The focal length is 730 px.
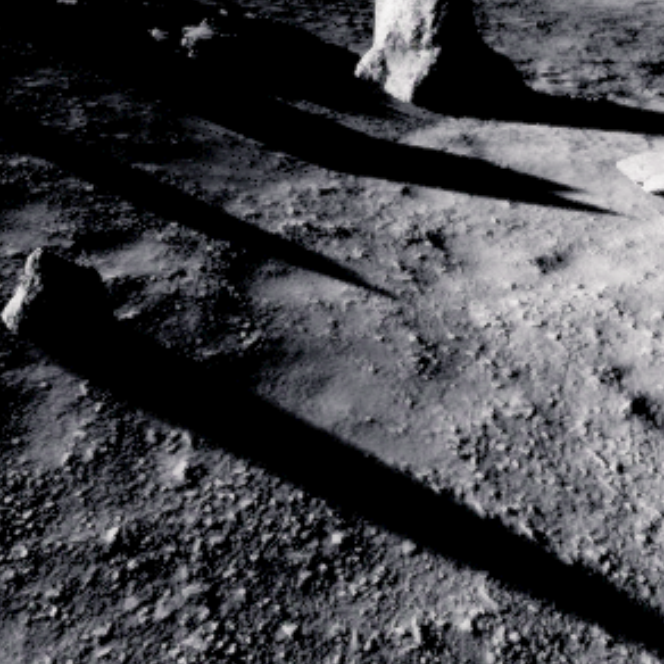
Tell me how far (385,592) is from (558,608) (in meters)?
0.85

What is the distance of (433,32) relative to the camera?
1262 cm

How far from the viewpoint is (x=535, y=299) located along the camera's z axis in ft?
21.3

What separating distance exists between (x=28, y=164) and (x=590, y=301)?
5049 millimetres

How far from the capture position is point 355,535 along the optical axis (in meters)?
3.68

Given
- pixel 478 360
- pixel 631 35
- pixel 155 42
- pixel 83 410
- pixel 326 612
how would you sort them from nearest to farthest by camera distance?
pixel 326 612 → pixel 83 410 → pixel 478 360 → pixel 155 42 → pixel 631 35

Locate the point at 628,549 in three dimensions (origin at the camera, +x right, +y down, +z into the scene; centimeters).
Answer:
(153, 117, 418)

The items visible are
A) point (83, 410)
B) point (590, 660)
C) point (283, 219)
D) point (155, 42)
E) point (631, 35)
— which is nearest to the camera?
point (590, 660)

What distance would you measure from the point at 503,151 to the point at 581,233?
289 cm

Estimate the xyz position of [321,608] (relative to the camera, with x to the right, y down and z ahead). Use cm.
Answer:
(-6, 123, 323)

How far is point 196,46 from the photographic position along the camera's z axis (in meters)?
11.7

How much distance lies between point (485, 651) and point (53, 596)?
189 cm

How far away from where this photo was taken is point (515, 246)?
7521mm

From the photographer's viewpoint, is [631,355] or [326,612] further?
[631,355]

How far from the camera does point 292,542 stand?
11.5 ft

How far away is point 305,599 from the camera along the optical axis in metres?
3.25

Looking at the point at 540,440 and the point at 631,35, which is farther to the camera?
the point at 631,35

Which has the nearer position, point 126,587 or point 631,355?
point 126,587

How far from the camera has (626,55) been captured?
22.6 meters

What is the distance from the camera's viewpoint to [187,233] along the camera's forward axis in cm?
625

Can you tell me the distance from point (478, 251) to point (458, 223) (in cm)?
67

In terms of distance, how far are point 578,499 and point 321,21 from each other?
50.7 feet

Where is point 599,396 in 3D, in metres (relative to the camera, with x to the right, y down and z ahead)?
(1.76, 0.46, 5.37)
